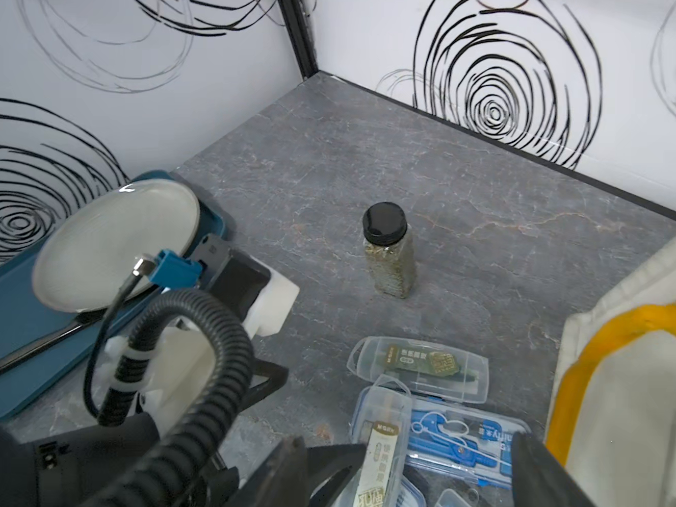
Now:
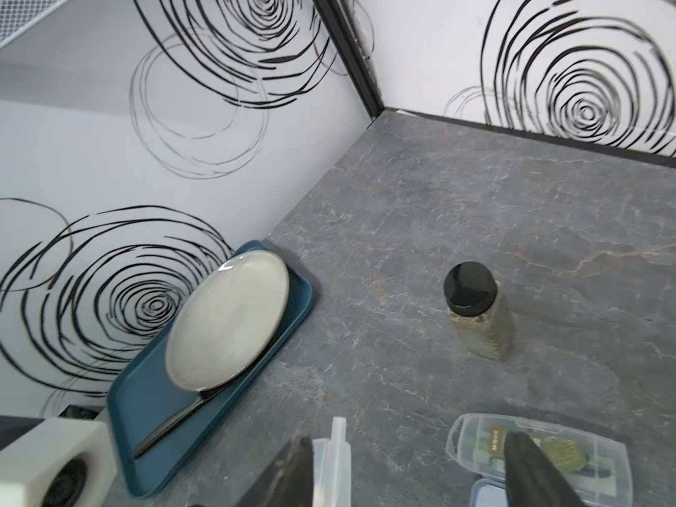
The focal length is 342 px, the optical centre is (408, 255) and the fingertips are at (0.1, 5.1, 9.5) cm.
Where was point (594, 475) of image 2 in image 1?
[463, 379]
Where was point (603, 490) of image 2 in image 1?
[468, 390]
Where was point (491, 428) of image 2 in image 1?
[388, 346]
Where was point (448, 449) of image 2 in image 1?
[349, 366]
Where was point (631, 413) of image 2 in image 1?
[496, 339]
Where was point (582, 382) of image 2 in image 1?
[464, 316]
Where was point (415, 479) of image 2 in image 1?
[316, 391]
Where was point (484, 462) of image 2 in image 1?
[379, 374]
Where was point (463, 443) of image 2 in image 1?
[362, 360]
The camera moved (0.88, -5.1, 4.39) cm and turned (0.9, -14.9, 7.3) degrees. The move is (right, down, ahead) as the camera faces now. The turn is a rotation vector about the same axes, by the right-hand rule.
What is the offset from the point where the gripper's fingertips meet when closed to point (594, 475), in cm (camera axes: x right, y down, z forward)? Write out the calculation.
Same point in image 1: (463, 379)
Lens distortion: small
Corrected for the turn = (463, 379) rotated by (-0.9, 14.9, -7.3) degrees = (579, 382)
Disparity in y = 382 - 475 = -93 px
Pixels from centre = 382 - 255 = 127 px
Depth = (focal length * move down - pixels from centre * move ahead) / disparity = (342 * (-5.1) - 127 * 4.39) / (-93) = (-1744.2 - 557.53) / (-93) = -2301.73 / (-93) = 24.7 cm
Right of the camera: about 13.5 cm
Down from the camera: about 14.8 cm
From the fingertips = (right, down, depth) - fingertips = (13.5, 14.8, 24.7) - (0.1, 5.1, 9.5) = (13.4, 9.7, 15.2) cm
Between the fingers? no
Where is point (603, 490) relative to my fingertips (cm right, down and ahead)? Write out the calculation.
Same point in image 1: (468, 390)
Lens distortion: small
Corrected for the turn = (468, 390) rotated by (-0.9, 14.9, -7.3) degrees = (586, 394)
Disparity in y = 394 - 490 = -96 px
Pixels from centre = 394 - 255 = 139 px
Depth = (focal length * move down - pixels from centre * move ahead) / disparity = (342 * (-5.1) - 139 * 4.39) / (-96) = (-1744.2 - 610.21) / (-96) = -2354.41 / (-96) = 24.5 cm
Right of the camera: about 14.0 cm
Down from the camera: about 15.7 cm
From the fingertips = (right, down, depth) - fingertips = (14.0, 15.7, 24.5) - (0.1, 5.1, 9.5) = (13.9, 10.6, 15.0) cm
Between the fingers? no
